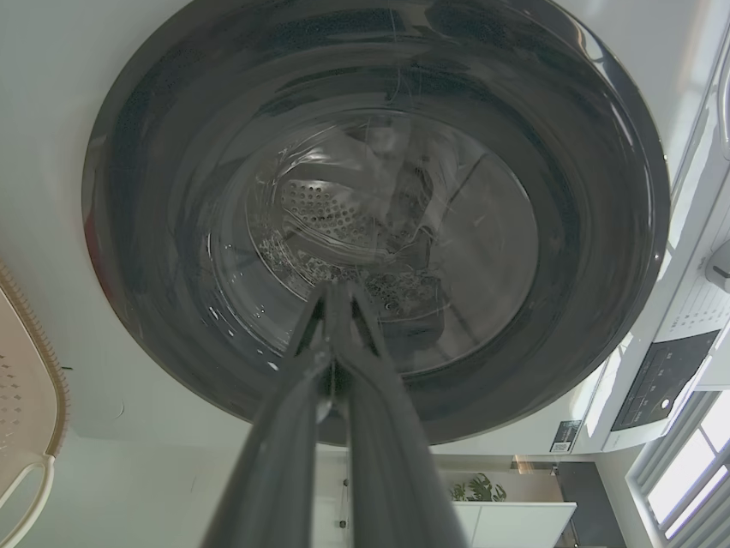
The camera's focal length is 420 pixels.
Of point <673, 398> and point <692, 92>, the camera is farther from point <673, 398>.
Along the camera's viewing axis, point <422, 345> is 47 cm out.
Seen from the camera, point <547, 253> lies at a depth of 36 cm.
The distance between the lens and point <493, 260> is 40 cm.
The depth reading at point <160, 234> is 35 cm.
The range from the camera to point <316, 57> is 29 cm.
